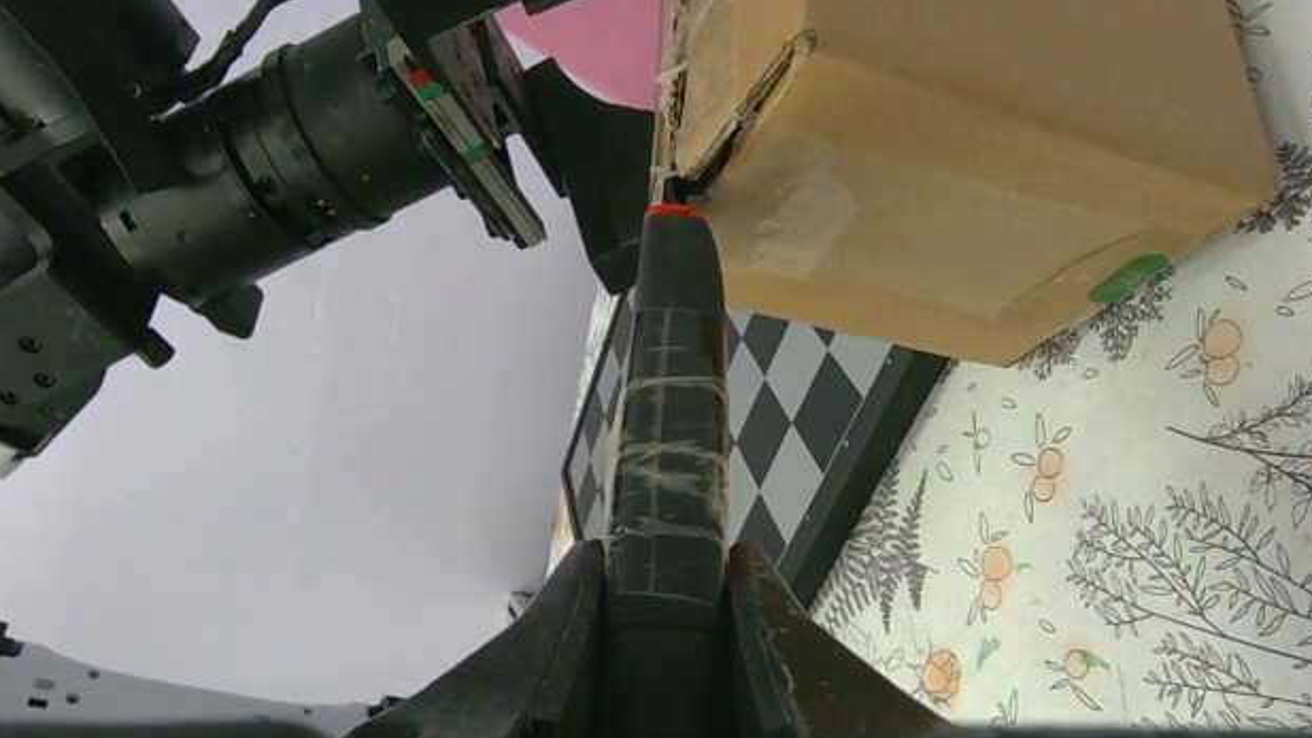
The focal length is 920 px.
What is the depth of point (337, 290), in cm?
79.3
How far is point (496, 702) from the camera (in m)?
0.082
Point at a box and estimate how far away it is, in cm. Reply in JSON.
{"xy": [964, 130], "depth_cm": 19.2}
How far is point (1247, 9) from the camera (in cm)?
23.3
